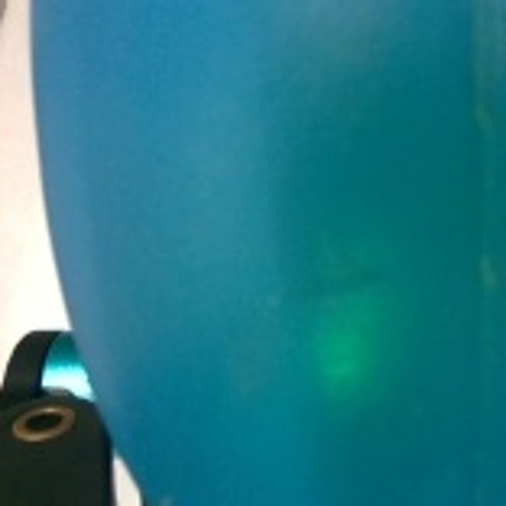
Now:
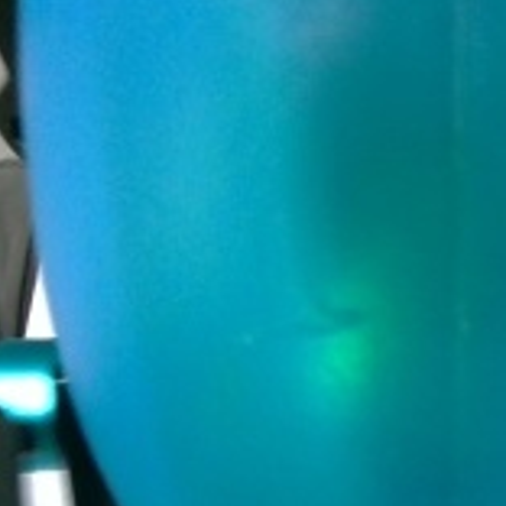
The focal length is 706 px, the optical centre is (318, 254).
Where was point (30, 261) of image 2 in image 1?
out of view
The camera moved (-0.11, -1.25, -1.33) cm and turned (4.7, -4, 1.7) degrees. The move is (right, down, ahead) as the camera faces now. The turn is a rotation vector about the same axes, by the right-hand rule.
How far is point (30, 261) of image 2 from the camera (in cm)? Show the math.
In image 1: out of view, so can't triangulate
Estimated depth ≈ 38.4 cm
